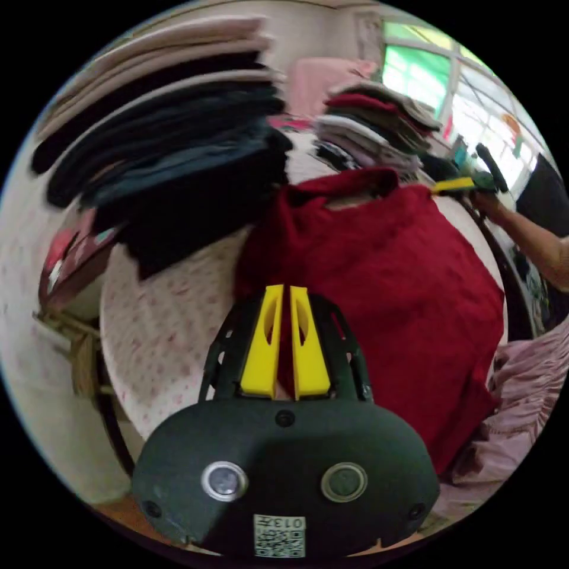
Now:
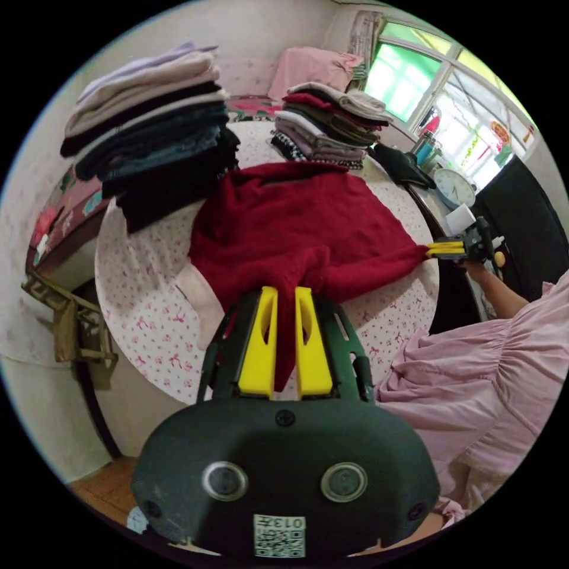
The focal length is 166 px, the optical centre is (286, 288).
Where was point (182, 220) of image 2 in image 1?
[217, 262]
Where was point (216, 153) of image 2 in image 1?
[263, 160]
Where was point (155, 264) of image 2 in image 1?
[182, 331]
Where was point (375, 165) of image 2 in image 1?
[425, 176]
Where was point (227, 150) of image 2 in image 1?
[278, 156]
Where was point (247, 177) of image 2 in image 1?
[307, 195]
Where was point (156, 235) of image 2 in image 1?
[180, 283]
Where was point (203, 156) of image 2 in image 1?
[243, 164]
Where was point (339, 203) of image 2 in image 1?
[420, 229]
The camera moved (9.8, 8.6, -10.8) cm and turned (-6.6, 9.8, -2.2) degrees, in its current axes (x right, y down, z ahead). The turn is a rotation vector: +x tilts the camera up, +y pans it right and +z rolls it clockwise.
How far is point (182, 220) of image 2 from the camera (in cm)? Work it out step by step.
Same point in image 1: (217, 262)
Lens distortion: too large to triangulate
Depth: about 33.7 cm
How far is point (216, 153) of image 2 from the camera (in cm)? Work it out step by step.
Same point in image 1: (263, 160)
Lens distortion: too large to triangulate
Depth: about 29.1 cm
